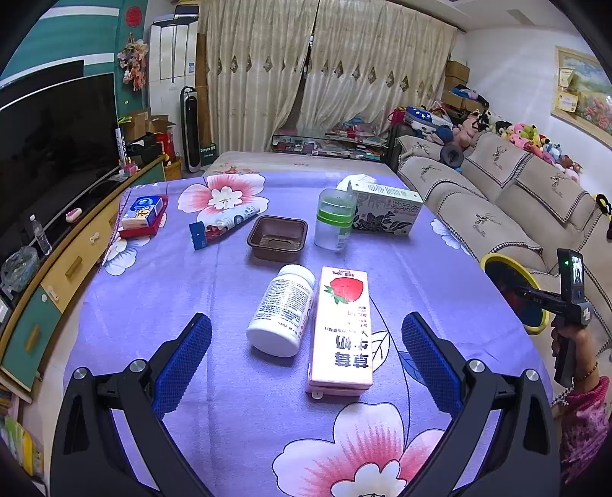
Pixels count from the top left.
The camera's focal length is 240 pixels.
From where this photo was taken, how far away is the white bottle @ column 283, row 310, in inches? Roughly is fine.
7 inches.

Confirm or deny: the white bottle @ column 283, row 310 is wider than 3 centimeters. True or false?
True.

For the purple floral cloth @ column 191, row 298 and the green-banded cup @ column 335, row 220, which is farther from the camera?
The green-banded cup.

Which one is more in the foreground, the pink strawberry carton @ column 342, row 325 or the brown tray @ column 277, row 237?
The pink strawberry carton.

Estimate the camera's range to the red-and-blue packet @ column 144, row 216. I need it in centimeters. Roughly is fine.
30 centimeters.

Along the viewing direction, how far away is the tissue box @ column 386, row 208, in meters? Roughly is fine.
0.34 meters.

